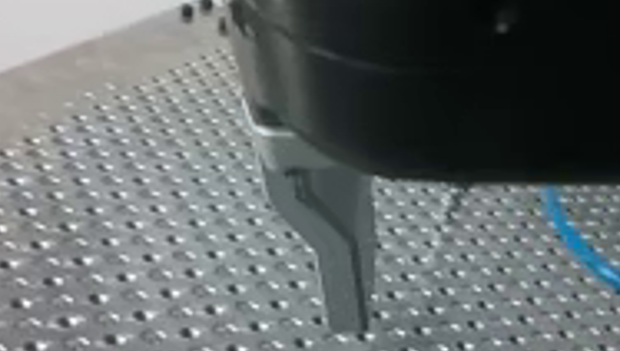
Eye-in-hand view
How far from the camera would you say the point at [280, 342] is?
=> 0.416 m.
At what distance from the camera does the point at [48, 81] appear?
=> 0.609 m.
Quick check: how far is the point at [48, 81] from the point at [91, 127]?
=> 0.061 m.
Which sits closer to the camera, the point at [611, 230] or the point at [74, 223], in this frame?
=> The point at [74, 223].
What's the range from the camera to the point at [91, 127]?
=> 0.565 m.
From where this photo was taken, how far away is the point at [266, 220]?
=> 0.506 m.
What's the distance from my viewpoint to the point at [512, 236]?
=> 0.540 m.
